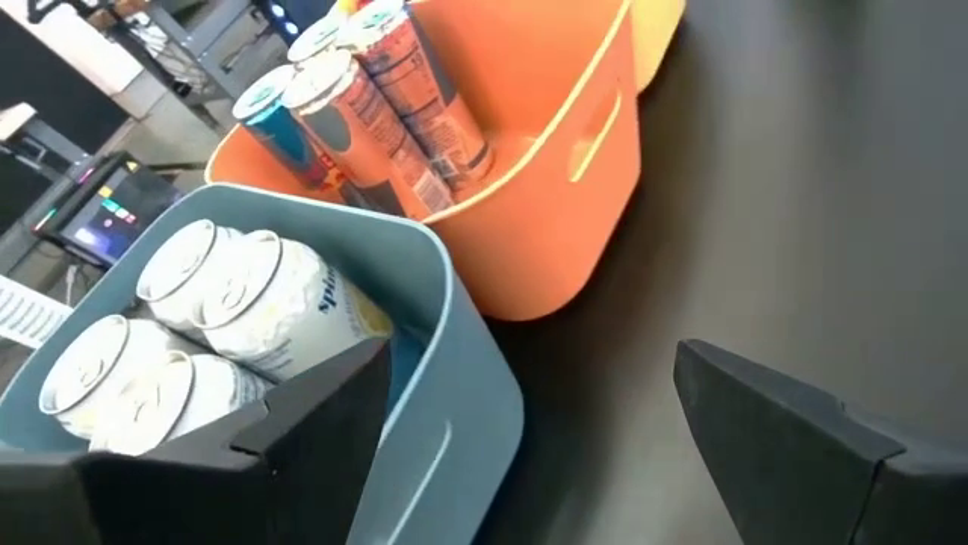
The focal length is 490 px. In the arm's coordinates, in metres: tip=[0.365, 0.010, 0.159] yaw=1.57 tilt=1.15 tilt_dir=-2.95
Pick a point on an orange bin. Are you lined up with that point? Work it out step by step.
Orange bin: at (536, 55)
Going straight down, the gripper lands at: (651, 540)
Offset right in the image ≈ 0.004 m
Offset up in the image ≈ 0.266 m
Image right, in the arm's axes = (cos(yaw), sin(yaw)) = (cos(1.57), sin(1.57)) = (0.001, 1.000)
Image up, in the arm's axes = (-sin(yaw), cos(yaw)) = (-1.000, 0.001)
Move = offset right * image right + offset up * image up = 0.004 * (0.001, 1.000) + 0.266 * (-1.000, 0.001) = (-0.266, 0.004) m
New position = tip + move = (0.365, 0.010) + (-0.266, 0.004) = (0.099, 0.014) m
Distance to move = sqrt((-0.266)^2 + 0.004^2) = 0.266 m
Lined up (within 0.02 m)? 0.266 >= 0.02, so no
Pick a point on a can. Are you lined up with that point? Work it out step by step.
Can: at (283, 312)
Going straight down, the gripper lands at: (651, 540)
Offset right in the image ≈ -0.119 m
Offset up in the image ≈ 0.073 m
Image right, in the arm's axes = (cos(yaw), sin(yaw)) = (cos(1.57), sin(1.57)) = (0.001, 1.000)
Image up, in the arm's axes = (-sin(yaw), cos(yaw)) = (-1.000, 0.001)
Move = offset right * image right + offset up * image up = -0.119 * (0.001, 1.000) + 0.073 * (-1.000, 0.001) = (-0.073, -0.119) m
New position = tip + move = (0.365, 0.010) + (-0.073, -0.119) = (0.292, -0.109) m
Distance to move = sqrt((-0.073)^2 + (-0.119)^2) = 0.140 m
Lined up (within 0.02 m)? 0.140 >= 0.02, so no
